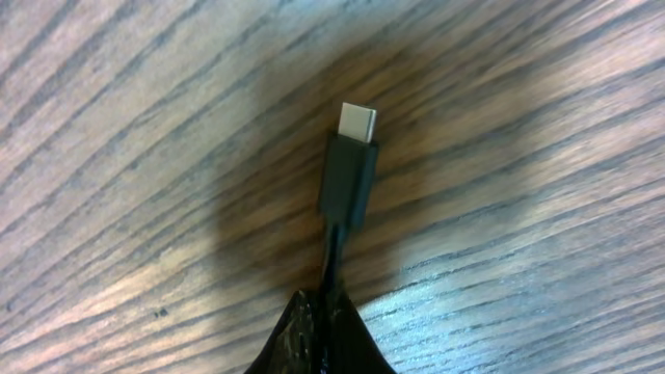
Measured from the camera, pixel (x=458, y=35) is 7.1 centimeters away.
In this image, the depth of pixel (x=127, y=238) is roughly 9.6 centimeters.
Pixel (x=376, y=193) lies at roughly 8.4 centimeters from the camera.
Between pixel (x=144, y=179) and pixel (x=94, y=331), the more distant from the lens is pixel (x=94, y=331).
